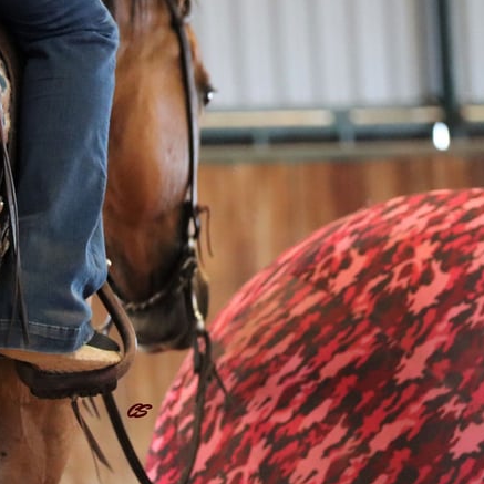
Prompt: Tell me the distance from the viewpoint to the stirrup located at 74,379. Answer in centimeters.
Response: 277.6 cm

